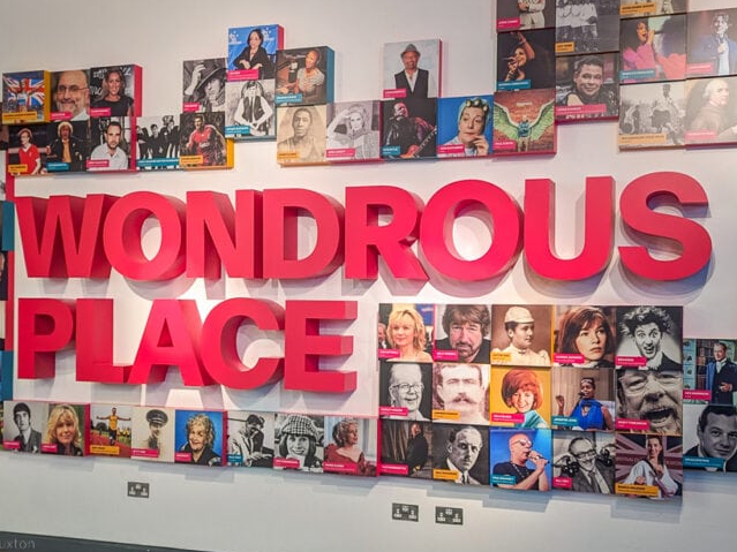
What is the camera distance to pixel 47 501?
5.09 metres

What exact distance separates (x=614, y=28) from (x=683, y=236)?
1.03 metres

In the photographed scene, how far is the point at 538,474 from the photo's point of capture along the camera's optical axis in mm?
4157

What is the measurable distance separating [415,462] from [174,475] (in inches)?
54.7

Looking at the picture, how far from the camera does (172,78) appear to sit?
491 centimetres

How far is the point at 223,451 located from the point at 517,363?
1.63 m

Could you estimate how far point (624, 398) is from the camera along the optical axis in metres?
4.06

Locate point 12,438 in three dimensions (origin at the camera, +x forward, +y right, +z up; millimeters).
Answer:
(5107, -2057, -938)

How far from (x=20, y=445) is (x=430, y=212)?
108 inches

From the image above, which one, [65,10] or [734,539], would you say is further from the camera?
[65,10]

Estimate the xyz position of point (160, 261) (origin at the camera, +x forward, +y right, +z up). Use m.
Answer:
(4.72, -1.11, 0.08)

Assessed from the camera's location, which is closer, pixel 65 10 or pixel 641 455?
pixel 641 455

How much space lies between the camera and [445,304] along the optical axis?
4330 mm

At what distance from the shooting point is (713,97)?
155 inches

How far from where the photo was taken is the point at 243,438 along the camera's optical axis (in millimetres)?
4665

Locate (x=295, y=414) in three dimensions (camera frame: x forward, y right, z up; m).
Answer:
(4.57, -0.38, -0.72)

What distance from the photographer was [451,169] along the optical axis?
4.39 meters

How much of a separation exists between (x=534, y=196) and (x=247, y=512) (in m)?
2.24

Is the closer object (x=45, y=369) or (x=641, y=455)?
(x=641, y=455)

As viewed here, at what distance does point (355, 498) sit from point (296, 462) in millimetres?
353

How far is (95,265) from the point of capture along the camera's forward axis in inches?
192
